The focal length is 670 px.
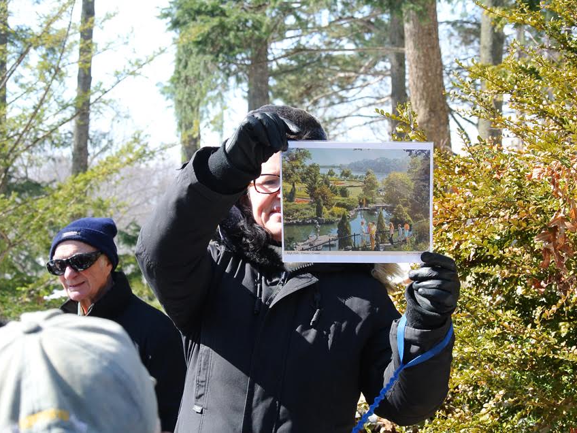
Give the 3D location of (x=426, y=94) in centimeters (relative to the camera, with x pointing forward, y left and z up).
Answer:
(875, -178, 157)

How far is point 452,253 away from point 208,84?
34.3ft

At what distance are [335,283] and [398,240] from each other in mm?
280

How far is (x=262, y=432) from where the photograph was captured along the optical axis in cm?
194

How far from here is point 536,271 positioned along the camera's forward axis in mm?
3029

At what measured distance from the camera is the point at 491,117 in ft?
10.9

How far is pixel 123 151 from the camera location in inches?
326

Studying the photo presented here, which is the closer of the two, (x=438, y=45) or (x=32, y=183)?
(x=438, y=45)

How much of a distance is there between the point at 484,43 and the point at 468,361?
991cm

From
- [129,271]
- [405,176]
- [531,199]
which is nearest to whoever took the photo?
[405,176]

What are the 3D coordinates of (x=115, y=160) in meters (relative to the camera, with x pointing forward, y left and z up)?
(8.18, 2.11, 0.69)

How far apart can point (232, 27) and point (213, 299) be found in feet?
33.0

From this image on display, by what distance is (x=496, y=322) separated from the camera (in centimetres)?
302

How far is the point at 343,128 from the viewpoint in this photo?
17019 mm

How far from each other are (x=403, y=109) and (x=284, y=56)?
1043 cm

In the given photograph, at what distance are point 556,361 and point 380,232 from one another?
58.4 inches

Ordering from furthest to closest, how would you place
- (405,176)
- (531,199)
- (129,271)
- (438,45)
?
(129,271)
(438,45)
(531,199)
(405,176)

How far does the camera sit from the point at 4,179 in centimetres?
794

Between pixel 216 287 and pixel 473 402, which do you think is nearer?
pixel 216 287

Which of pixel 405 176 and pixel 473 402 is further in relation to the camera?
pixel 473 402

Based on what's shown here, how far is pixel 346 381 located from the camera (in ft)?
6.67

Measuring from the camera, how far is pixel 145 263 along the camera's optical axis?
6.28 ft

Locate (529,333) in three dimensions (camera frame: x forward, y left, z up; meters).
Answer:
(2.91, -1.03, -0.50)
